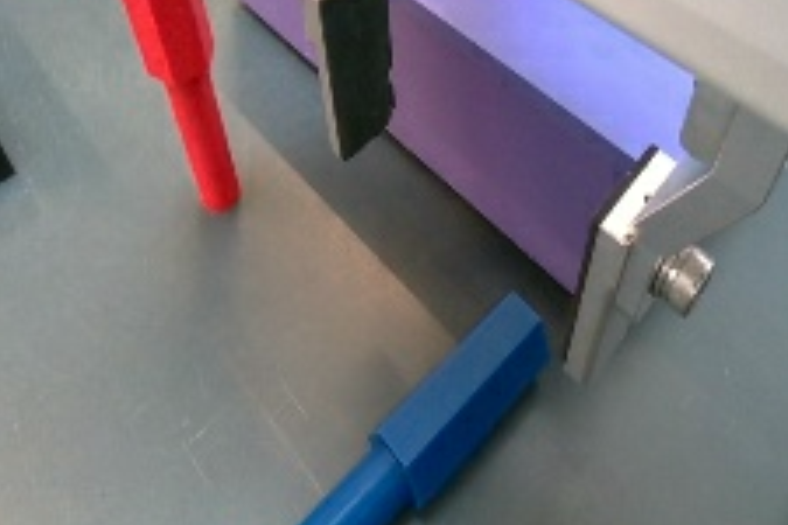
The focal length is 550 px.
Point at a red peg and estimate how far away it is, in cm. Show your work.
Pixel: (166, 50)
Opposite edges: (142, 55), (212, 32)
Size in pixels = √((212 - 142)² + (55 - 32)²) = 74 px
True size ≈ 2.2 cm
Distance from the camera = focal length · true size / size in pixels = 550 · 2.2 / 74 = 16.4 cm
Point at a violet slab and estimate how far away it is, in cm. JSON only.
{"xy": [523, 106], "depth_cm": 16.8}
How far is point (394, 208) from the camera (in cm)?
21.3
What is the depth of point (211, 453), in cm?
16.4
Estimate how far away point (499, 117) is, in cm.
17.7
